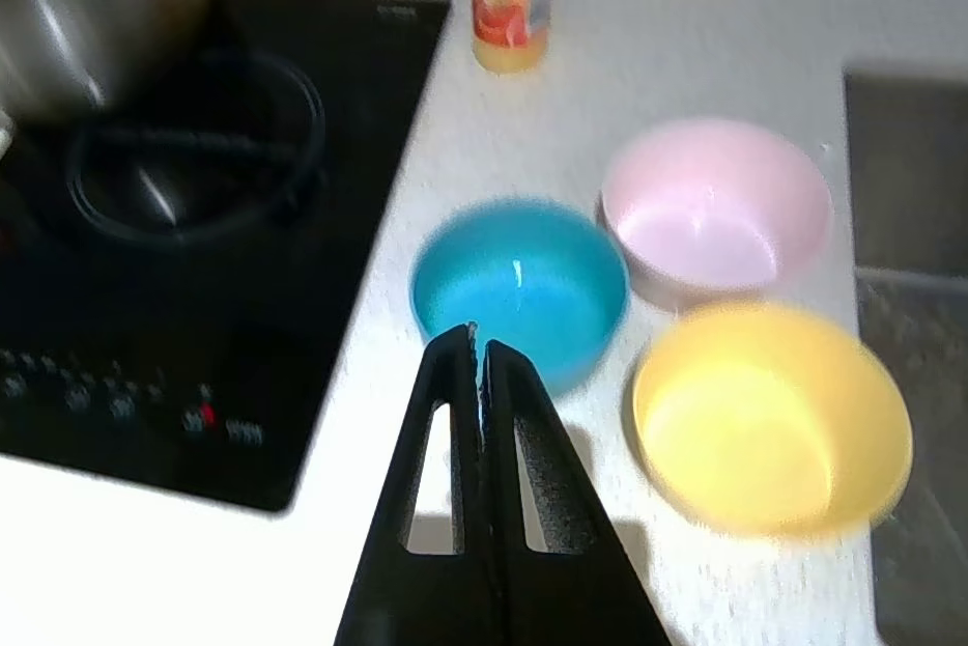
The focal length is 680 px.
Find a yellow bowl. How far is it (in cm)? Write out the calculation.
Location: (765, 402)
Edges: (766, 536), (778, 306)
Size in the image = √((778 − 766)² + (536 − 306)²) = 230 px
Real size ≈ 11.7 cm
Depth = focal length × real size / size in the image = 680 × 11.7 / 230 = 34.6 cm
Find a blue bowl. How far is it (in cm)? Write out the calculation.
Location: (521, 268)
Edges: (430, 240), (614, 332)
Size in the image = √((614 − 430)² + (332 − 240)²) = 206 px
Real size ≈ 11.5 cm
Depth = focal length × real size / size in the image = 680 × 11.5 / 206 = 38.0 cm
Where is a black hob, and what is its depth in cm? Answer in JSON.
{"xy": [158, 250], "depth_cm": 44.7}
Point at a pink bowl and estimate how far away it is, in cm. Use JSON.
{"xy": [715, 190], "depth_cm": 42.5}
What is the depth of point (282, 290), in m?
0.425
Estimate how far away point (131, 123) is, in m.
0.499
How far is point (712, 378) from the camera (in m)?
0.377
